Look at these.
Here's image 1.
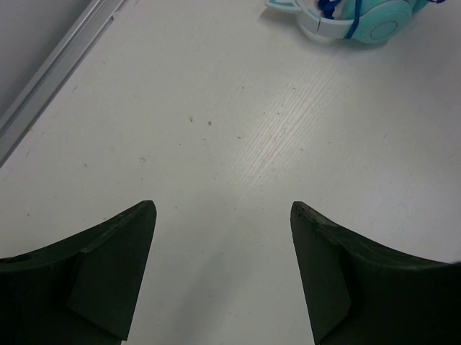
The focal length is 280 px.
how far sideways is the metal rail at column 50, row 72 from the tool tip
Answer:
Left: 26.9 centimeters
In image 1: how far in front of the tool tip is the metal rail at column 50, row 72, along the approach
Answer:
Around 30.6 centimeters
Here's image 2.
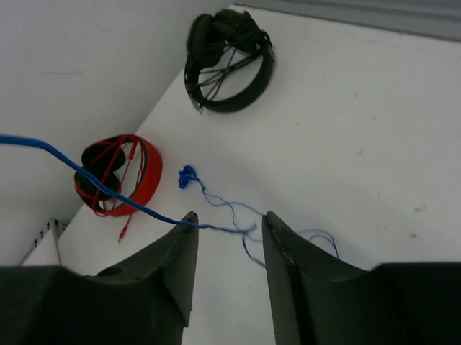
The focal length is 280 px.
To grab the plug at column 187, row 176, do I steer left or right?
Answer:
Left
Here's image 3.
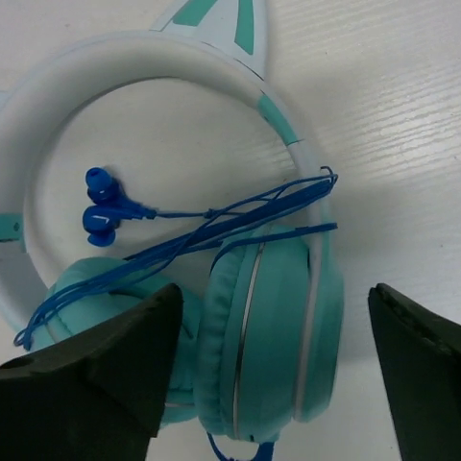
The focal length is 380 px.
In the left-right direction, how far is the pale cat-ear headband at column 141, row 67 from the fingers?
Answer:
Left: 6.2 centimeters
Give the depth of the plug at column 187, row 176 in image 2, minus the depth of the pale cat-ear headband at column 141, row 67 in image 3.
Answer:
30.7 centimeters
